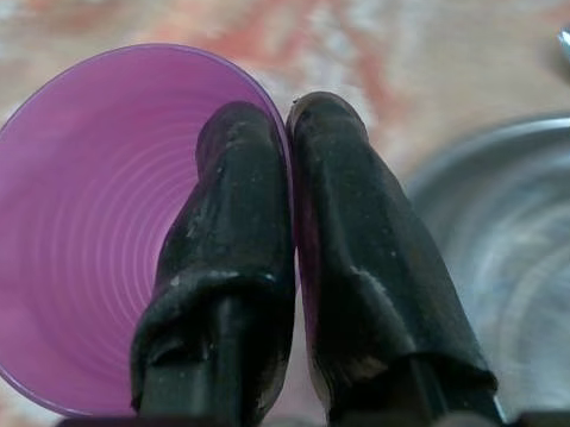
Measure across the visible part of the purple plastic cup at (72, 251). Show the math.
Actual span ≈ 7.9 cm
Endpoints: (9, 383), (173, 45)
Apparent span = sqrt((173 - 9)^2 + (383 - 45)^2) = 376 px
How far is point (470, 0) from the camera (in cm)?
31.6
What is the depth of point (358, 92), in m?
0.27
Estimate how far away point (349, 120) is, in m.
0.09
